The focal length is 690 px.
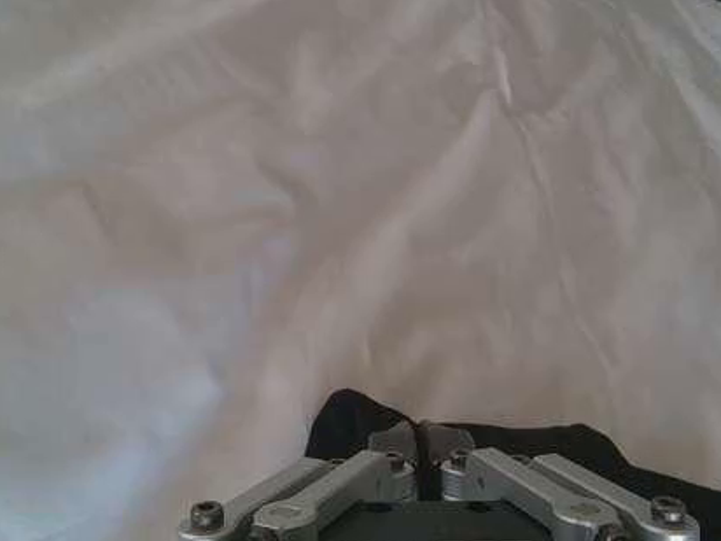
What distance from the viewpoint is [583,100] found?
0.742 metres

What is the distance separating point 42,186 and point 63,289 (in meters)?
0.060

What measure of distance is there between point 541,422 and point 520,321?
0.236 ft

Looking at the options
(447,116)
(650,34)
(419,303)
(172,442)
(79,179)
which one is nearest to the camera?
(172,442)

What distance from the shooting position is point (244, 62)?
1.492 ft

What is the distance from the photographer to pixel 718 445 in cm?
42.4

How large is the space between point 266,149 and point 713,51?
1205 millimetres

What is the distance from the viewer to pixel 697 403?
1.455 feet

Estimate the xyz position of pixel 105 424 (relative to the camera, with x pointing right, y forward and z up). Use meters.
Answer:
(-0.085, 0.232, -0.052)

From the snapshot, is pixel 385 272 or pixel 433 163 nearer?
pixel 385 272

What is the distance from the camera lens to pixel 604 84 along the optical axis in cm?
81.5

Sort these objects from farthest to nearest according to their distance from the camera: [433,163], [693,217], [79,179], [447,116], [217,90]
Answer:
[693,217] → [447,116] → [433,163] → [217,90] → [79,179]

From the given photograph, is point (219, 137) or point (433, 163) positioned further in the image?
point (433, 163)

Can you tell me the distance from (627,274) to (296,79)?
281 mm

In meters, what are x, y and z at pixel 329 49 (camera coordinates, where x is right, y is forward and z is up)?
(-0.023, 0.530, 0.168)

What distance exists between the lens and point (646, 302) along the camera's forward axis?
1.644 ft

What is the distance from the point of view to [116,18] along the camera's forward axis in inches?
16.57

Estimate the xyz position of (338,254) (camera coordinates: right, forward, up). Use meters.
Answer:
(-0.012, 0.374, 0.008)

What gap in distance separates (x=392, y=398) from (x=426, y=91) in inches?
12.66

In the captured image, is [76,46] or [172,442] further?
[76,46]

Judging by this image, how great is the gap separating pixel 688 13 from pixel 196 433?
1491 mm

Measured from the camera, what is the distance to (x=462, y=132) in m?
0.541

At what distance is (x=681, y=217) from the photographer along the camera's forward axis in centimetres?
63.9
